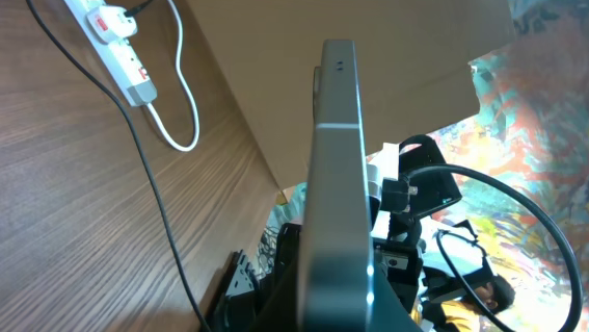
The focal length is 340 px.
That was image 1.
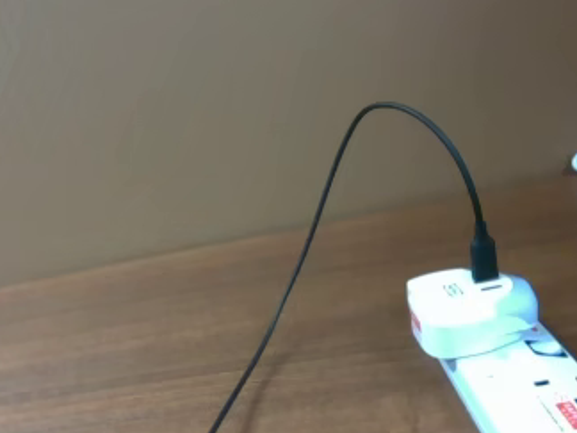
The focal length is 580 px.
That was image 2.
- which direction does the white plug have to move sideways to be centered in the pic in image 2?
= left
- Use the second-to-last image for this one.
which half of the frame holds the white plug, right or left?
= left
